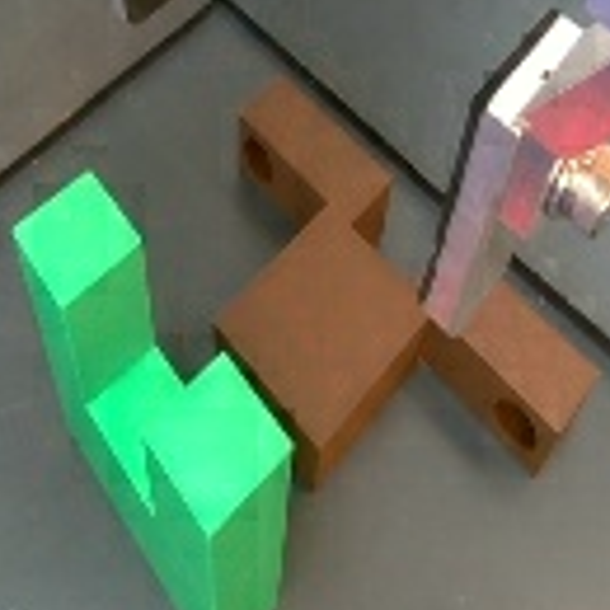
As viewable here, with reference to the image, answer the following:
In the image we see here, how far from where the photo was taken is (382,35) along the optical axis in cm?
36.0

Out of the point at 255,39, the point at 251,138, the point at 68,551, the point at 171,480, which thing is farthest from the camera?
the point at 255,39

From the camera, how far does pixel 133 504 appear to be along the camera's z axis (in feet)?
0.833

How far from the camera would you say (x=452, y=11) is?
33.0 centimetres

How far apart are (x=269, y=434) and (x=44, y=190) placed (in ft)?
0.698

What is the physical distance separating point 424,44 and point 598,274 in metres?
0.111

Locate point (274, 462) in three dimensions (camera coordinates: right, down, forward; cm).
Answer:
(-0.8, 3.1, 19.9)

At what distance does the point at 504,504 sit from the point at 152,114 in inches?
8.98

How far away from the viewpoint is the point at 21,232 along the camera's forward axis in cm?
22.5

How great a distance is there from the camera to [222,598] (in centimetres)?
22.4

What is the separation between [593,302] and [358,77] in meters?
0.139

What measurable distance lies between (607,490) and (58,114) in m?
0.291

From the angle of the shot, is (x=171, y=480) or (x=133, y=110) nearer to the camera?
(x=171, y=480)

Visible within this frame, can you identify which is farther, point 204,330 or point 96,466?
point 204,330

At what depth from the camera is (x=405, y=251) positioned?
0.360 meters

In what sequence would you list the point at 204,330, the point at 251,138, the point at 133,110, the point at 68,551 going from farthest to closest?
the point at 133,110 → the point at 251,138 → the point at 204,330 → the point at 68,551

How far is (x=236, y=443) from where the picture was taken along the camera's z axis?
0.200 m

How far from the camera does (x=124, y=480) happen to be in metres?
0.252

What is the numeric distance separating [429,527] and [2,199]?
23.4 cm

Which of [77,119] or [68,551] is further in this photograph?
[77,119]

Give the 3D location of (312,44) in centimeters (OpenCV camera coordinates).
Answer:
(0.3, -10.6, 39.5)

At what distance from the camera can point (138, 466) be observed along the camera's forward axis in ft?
0.797

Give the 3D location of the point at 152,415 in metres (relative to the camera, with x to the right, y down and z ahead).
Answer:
(-0.053, 0.028, 0.252)
